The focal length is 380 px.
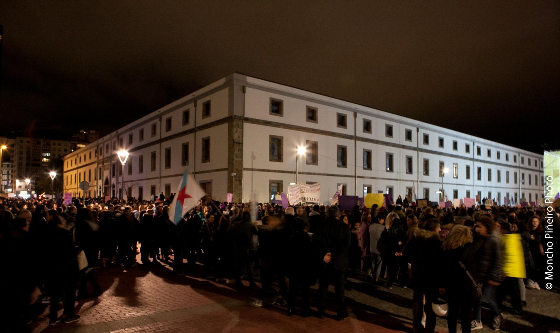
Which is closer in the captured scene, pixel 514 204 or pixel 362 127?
pixel 362 127

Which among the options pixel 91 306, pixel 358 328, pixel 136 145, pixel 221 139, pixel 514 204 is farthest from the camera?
pixel 514 204

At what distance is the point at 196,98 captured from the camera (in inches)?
1409

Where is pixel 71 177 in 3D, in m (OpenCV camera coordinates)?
(-42.92, 2.19, 78.12)

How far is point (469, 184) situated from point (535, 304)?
52.6 m

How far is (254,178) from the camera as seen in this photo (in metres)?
31.2

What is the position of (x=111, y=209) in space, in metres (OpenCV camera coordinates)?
(-5.59, 1.44, 12.55)

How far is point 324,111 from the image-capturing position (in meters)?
37.1

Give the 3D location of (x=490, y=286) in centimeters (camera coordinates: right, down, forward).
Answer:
(348, 198, 627)

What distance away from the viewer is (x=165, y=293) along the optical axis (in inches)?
330

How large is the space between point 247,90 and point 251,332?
27029 millimetres

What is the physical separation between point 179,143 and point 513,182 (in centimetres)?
5822

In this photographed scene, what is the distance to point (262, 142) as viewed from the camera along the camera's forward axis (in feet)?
105

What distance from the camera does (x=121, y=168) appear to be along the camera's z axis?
174 ft

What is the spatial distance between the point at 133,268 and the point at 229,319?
6087 millimetres

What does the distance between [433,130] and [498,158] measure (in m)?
20.8

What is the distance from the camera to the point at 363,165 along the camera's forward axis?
40.7m

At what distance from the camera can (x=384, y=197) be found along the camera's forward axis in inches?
886

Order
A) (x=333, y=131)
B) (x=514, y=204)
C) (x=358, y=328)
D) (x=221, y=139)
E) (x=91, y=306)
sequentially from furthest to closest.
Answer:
(x=514, y=204) → (x=333, y=131) → (x=221, y=139) → (x=91, y=306) → (x=358, y=328)

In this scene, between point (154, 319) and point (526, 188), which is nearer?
point (154, 319)

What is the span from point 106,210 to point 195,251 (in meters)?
3.25

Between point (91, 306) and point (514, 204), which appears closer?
point (91, 306)

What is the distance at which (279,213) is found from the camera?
340 inches
